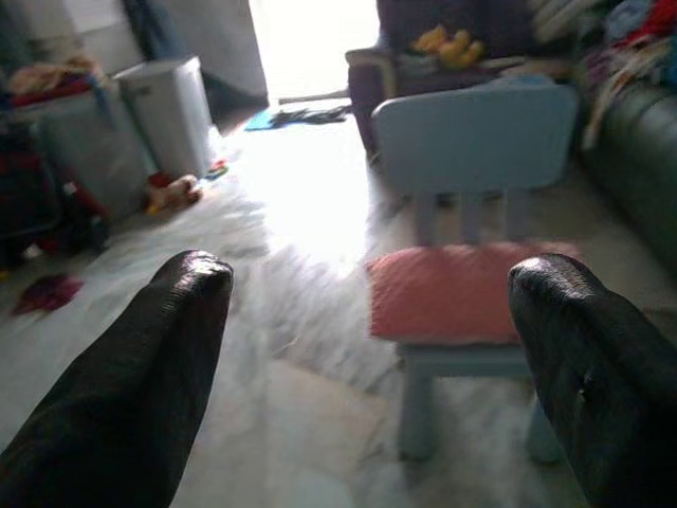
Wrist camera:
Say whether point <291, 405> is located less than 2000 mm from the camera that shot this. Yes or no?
yes
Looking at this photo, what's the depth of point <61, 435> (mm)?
Around 122 mm.
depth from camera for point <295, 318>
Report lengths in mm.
1255 mm.
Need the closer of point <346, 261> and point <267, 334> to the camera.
Looks like point <267, 334>.
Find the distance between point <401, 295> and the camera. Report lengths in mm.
Around 755 mm.
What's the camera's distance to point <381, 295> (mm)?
766 mm from the camera.
